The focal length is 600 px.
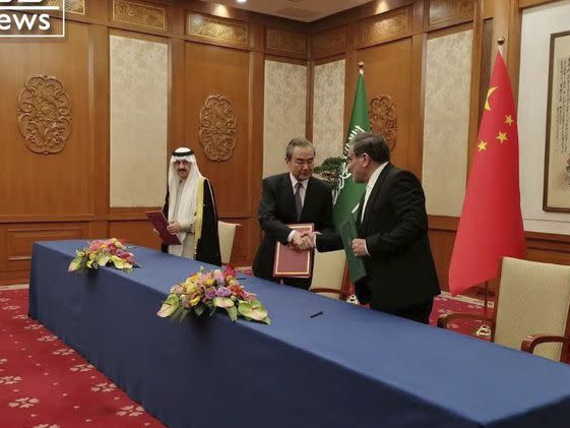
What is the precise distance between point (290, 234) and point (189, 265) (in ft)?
2.75

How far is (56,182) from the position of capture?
24.3 ft

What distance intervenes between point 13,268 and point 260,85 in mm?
4211

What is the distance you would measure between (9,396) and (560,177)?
5079mm

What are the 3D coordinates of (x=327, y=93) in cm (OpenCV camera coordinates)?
(63, -180, 893)

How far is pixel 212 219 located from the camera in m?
4.51

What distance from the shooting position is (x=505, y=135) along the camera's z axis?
4.78 meters

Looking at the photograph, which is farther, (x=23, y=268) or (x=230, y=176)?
(x=230, y=176)

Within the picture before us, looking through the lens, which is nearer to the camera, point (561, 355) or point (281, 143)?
point (561, 355)

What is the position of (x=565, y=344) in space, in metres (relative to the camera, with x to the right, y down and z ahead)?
(1.26, 0.58, 2.70)

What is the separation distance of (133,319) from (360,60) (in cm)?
607

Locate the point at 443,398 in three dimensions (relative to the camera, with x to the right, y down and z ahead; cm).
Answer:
(41, 48, 157)

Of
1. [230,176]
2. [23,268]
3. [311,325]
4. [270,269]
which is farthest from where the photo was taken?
[230,176]

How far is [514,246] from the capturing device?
4.76 m

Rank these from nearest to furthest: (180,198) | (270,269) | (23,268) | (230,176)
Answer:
(270,269)
(180,198)
(23,268)
(230,176)

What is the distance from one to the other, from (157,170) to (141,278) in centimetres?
493

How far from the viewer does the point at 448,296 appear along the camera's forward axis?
22.4 feet

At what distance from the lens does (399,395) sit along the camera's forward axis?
162 centimetres

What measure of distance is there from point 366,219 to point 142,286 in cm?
123

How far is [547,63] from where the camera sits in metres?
5.93

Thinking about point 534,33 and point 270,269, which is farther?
point 534,33

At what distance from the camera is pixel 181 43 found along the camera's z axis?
816cm

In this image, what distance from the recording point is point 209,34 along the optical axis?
8.43 meters
